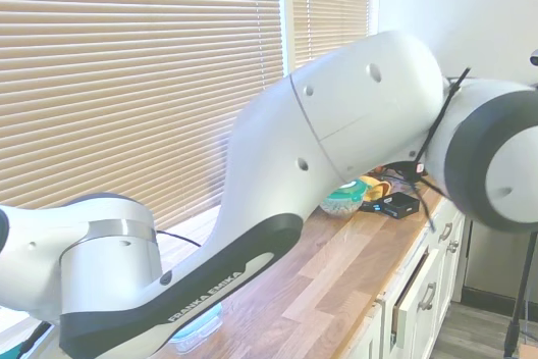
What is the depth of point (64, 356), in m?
0.522
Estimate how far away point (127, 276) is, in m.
0.377
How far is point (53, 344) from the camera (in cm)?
49.2
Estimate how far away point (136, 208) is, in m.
0.422
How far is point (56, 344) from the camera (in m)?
0.496
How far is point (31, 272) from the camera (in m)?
0.377
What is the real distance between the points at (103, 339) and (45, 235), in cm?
11.3
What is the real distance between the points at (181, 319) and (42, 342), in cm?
24.7
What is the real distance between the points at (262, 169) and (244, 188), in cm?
2.1
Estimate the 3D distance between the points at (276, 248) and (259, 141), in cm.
8.9
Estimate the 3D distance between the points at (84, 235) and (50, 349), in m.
0.201
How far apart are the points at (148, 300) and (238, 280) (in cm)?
8.0
